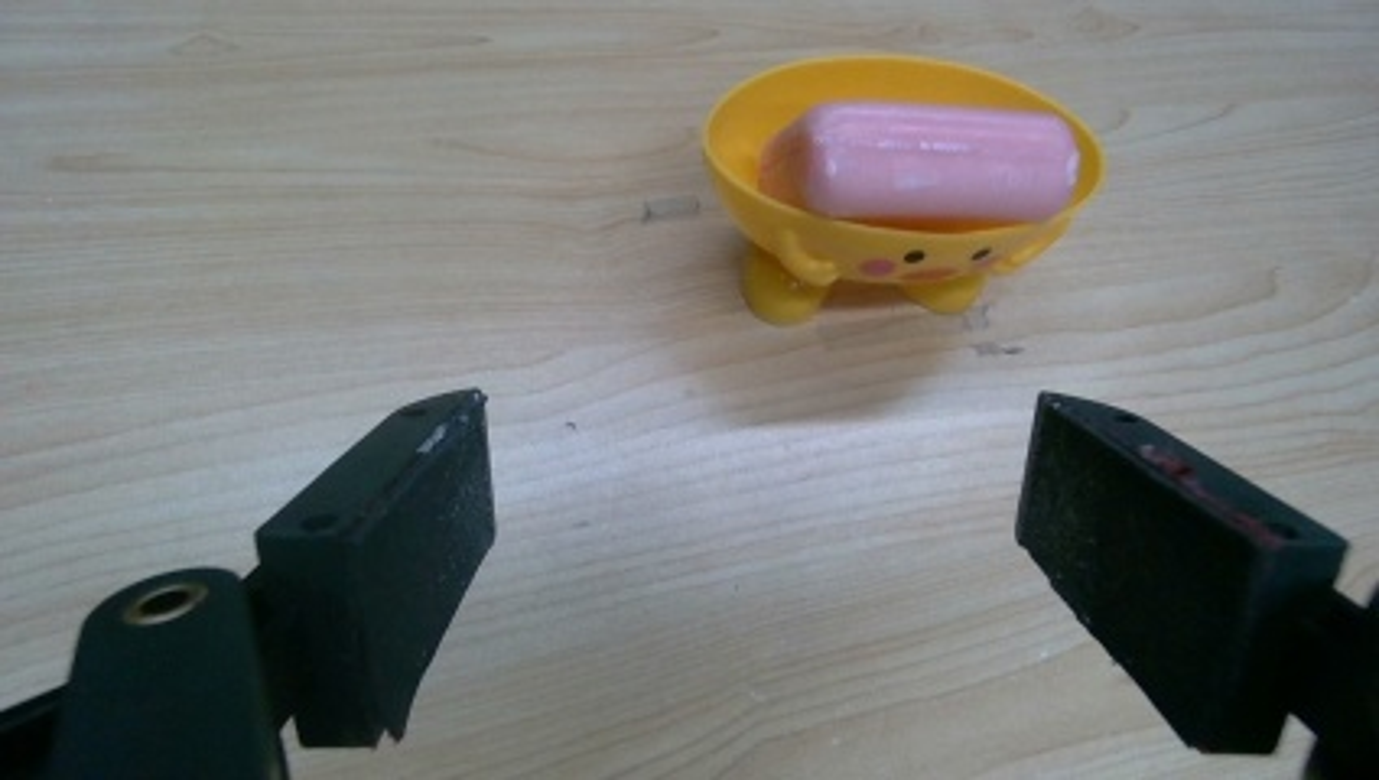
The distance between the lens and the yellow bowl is 201mm.
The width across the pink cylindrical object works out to 29mm.
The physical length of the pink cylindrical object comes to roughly 82mm.
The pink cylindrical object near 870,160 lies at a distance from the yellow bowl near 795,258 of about 35mm.
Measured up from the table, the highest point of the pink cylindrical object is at 78mm.
